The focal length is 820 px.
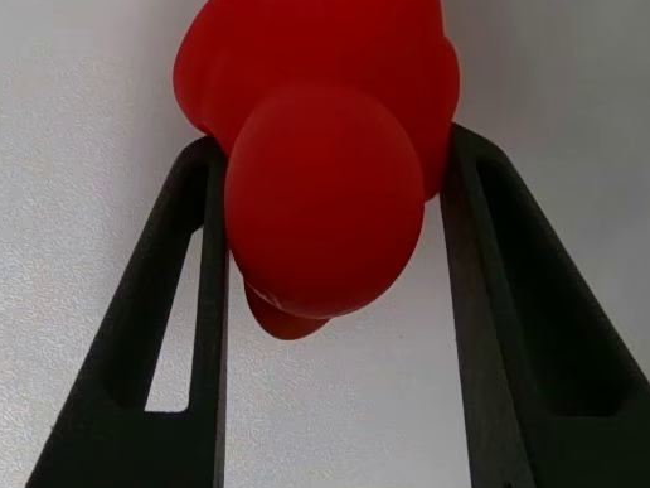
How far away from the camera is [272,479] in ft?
0.57

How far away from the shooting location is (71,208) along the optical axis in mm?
157

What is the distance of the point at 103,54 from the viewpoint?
0.15 metres

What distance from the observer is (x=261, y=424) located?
0.17 meters

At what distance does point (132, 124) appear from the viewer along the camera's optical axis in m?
0.16

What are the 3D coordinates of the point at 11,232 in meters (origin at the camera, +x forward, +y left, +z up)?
(0.156, 0.062, 0.002)

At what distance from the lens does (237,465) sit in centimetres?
17.1

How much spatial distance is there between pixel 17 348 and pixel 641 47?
14.0cm

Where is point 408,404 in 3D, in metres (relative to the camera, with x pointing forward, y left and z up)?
(0.175, -0.017, -0.033)

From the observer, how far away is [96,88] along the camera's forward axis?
15.3 cm

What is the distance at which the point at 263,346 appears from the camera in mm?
167

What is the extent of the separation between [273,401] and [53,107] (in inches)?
2.92

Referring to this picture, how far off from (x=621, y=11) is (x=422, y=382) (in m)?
0.09

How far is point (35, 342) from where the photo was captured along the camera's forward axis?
6.34 inches

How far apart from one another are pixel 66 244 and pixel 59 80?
0.03 m

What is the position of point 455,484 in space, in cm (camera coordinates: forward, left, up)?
(18.0, -2.7, -5.1)
